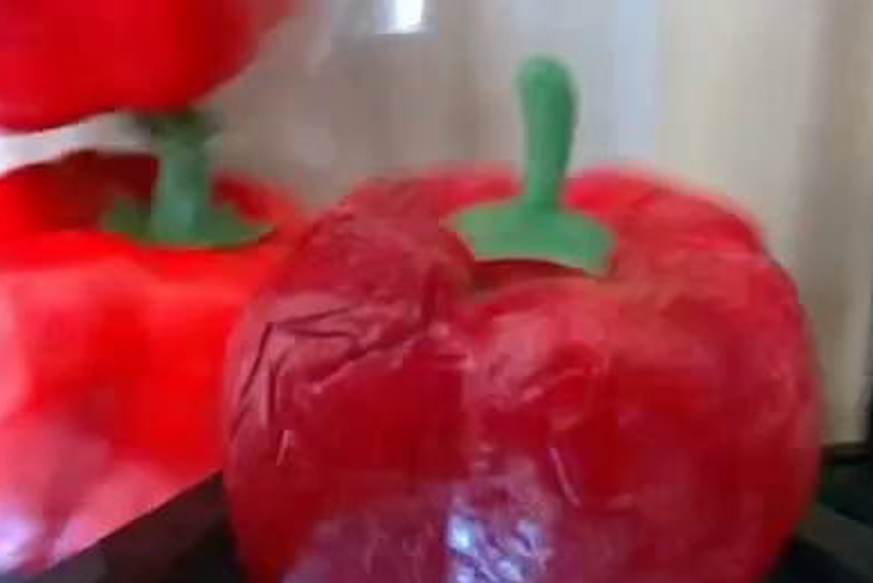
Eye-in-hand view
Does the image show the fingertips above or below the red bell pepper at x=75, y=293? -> below
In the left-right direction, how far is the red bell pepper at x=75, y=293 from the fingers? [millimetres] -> left 62 millimetres
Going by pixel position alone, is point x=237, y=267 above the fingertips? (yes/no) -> yes
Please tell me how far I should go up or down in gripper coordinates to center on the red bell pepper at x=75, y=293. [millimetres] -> up 26 millimetres
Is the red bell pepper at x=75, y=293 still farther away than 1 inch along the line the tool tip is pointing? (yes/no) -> no
